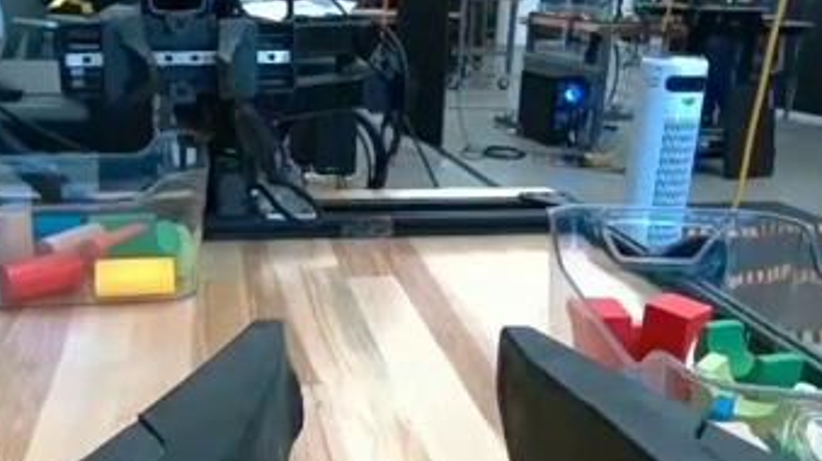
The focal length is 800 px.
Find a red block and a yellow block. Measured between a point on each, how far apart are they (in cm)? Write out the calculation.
Red block: at (607, 311), depth ≈ 49.7 cm
Yellow block: at (127, 277), depth ≈ 61.6 cm
Offset across the image ≈ 33.1 cm
Depth offset = 61.6 − 49.7 = 11.9 cm
Straight-line distance = √(offset across the image² + depth offset²) = √(33.1² + 11.9²) = 35.2 cm
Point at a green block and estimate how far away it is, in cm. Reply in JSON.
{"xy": [726, 338], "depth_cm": 52.2}
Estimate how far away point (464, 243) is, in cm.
78.7
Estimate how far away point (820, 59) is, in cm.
582.7
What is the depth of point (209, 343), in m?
0.55
